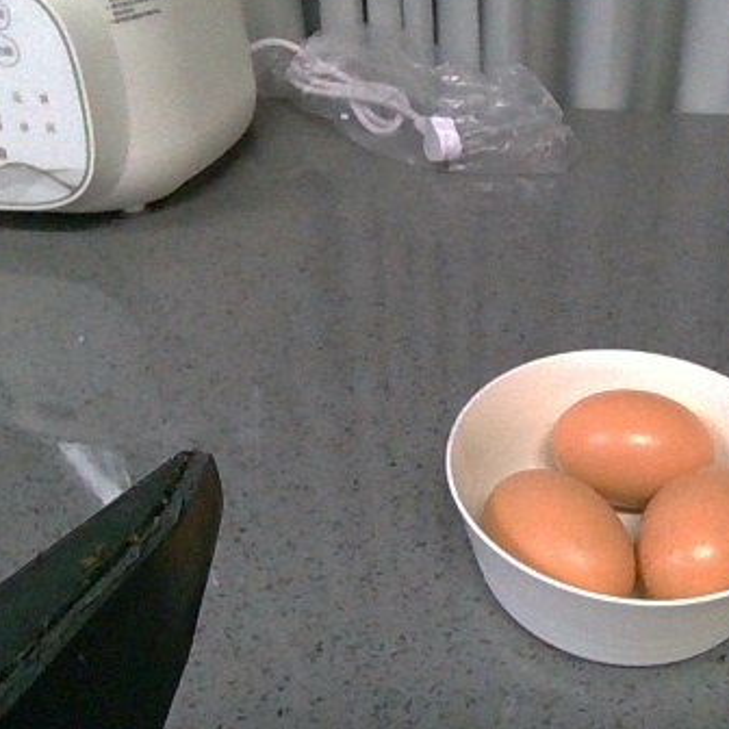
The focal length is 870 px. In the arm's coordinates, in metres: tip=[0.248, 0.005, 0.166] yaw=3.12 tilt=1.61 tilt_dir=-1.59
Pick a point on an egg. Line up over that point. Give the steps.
Egg: pixel (543, 517)
Where the gripper would land: below the image
Error right in the image ≈ 0.005 m
Error up in the image ≈ 0.123 m
Image right, in the arm's axes = (cos(yaw), sin(yaw)) = (cos(3.12), sin(3.12)) = (-1.000, 0.022)
Image up, in the arm's axes = (-sin(yaw), cos(yaw)) = (-0.022, -1.000)
Move = error right · image right + error up · image up = 0.005 · (-1.000, 0.022) + 0.123 · (-0.022, -1.000) = (-0.008, -0.123) m
New position = tip + move = (0.248, 0.005) + (-0.008, -0.123) = (0.240, -0.118) m
Length of the move = √((-0.008)² + (-0.123)²) = 0.123 m
Already lined up (within 0.02 m)? 0.123 ≥ 0.02, so no
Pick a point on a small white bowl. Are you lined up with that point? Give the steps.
Small white bowl: pixel (500, 430)
Where the gripper would land: below the image
Error right in the image ≈ -0.008 m
Error up in the image ≈ 0.171 m
Image right, in the arm's axes = (cos(yaw), sin(yaw)) = (cos(3.12), sin(3.12)) = (-1.000, 0.022)
Image up, in the arm's axes = (-sin(yaw), cos(yaw)) = (-0.022, -1.000)
Move = error right · image right + error up · image up = -0.008 · (-1.000, 0.022) + 0.171 · (-0.022, -1.000) = (0.004, -0.171) m
New position = tip + move = (0.248, 0.005) + (0.004, -0.171) = (0.252, -0.166) m
Length of the move = √(0.004² + (-0.171)²) = 0.171 m
Lined up (within 0.02 m)? 0.171 ≥ 0.02, so no
